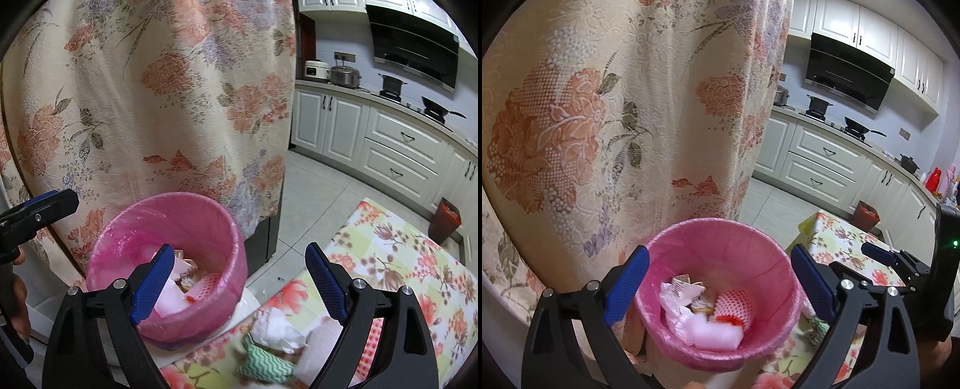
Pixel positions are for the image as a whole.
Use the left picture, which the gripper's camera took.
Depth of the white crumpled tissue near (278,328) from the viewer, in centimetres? 16.5 centimetres
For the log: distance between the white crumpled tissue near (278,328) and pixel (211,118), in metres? 0.325 metres
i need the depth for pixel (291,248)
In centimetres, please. 100.5 centimetres
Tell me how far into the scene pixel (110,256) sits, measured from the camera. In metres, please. 0.242 metres
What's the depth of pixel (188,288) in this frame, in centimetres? 36.3 centimetres
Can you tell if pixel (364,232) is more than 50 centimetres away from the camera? no
